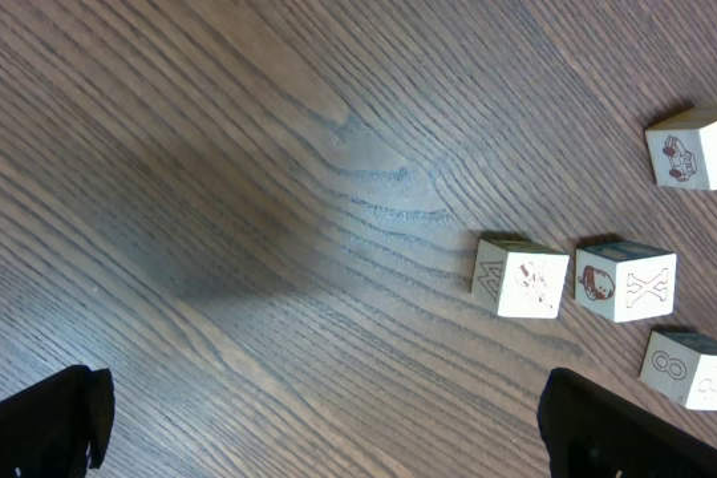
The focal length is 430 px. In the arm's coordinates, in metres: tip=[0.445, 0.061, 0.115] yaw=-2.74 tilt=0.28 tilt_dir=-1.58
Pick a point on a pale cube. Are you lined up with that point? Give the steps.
Pale cube: pixel (687, 367)
Going straight down, the gripper lands at: (280, 259)
Gap right in the image ≈ 0.206 m
Gap up in the image ≈ -0.054 m
Image right, in the arm's axes = (cos(yaw), sin(yaw)) = (cos(-2.74), sin(-2.74)) = (-0.920, -0.391)
Image up, in the arm's axes = (-sin(yaw), cos(yaw)) = (0.391, -0.920)
Move = gap right × image right + gap up × image up = 0.206 × (-0.920, -0.391) + (-0.054) × (0.391, -0.920) = (-0.211, -0.031) m
New position = tip + move = (0.445, 0.061) + (-0.211, -0.031) = (0.234, 0.030) m
Distance to move = √((-0.211)² + (-0.031)²) = 0.213 m
Lined up (within 0.02 m)? 0.213 ≥ 0.02, so no
